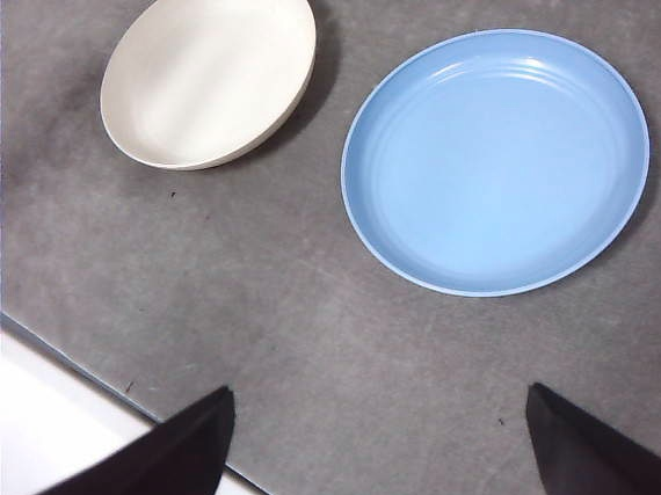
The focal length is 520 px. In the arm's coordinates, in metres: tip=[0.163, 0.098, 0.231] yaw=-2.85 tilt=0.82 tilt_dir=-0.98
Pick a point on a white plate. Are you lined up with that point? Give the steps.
White plate: pixel (206, 75)
Spot straight below the gripper: (484, 461)
Error right in the picture ≈ -0.218 m
Error up in the picture ≈ 0.320 m
Picture right, in the arm's axes = (cos(yaw), sin(yaw)) = (cos(-2.85), sin(-2.85)) = (-0.958, -0.287)
Picture up, in the arm's axes = (-sin(yaw), cos(yaw)) = (0.287, -0.958)
Move = error right × picture right + error up × picture up = -0.218 × (-0.958, -0.287) + 0.320 × (0.287, -0.958) = (0.301, -0.244) m
New position = tip + move = (0.163, 0.098) + (0.301, -0.244) = (0.464, -0.146) m
Length of the move = √(0.301² + (-0.244)²) = 0.387 m
Lined up (within 0.02 m)? 0.387 ≥ 0.02, so no
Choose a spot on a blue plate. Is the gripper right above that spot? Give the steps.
Blue plate: pixel (495, 155)
Spot straight below the gripper: (484, 461)
Error right in the picture ≈ 0.022 m
Error up in the picture ≈ 0.202 m
Picture right, in the arm's axes = (cos(yaw), sin(yaw)) = (cos(-2.85), sin(-2.85)) = (-0.958, -0.287)
Picture up, in the arm's axes = (-sin(yaw), cos(yaw)) = (0.287, -0.958)
Move = error right × picture right + error up × picture up = 0.022 × (-0.958, -0.287) + 0.202 × (0.287, -0.958) = (0.037, -0.200) m
New position = tip + move = (0.163, 0.098) + (0.037, -0.200) = (0.200, -0.102) m
Length of the move = √(0.037² + (-0.200)²) = 0.203 m
Lined up (within 0.02 m)? 0.203 ≥ 0.02, so no
